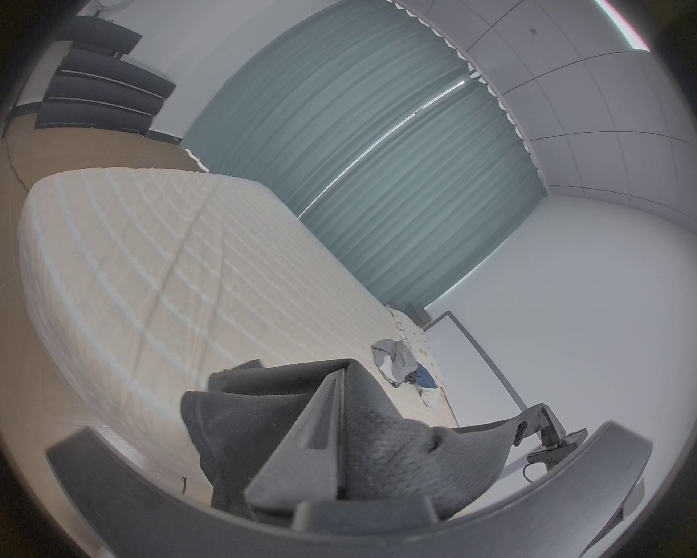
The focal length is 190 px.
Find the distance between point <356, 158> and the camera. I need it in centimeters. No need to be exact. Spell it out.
One hundred fifty-two centimetres.
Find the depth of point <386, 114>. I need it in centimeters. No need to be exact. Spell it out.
One hundred thirty-six centimetres.
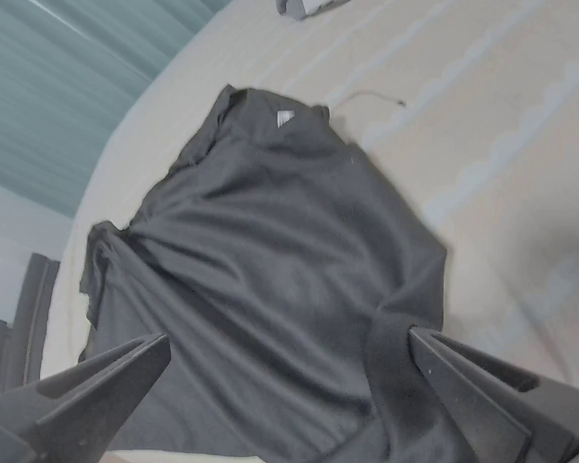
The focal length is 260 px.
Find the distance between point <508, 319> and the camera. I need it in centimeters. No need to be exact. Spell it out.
Ten centimetres.
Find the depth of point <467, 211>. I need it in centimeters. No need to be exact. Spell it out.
Thirteen centimetres.
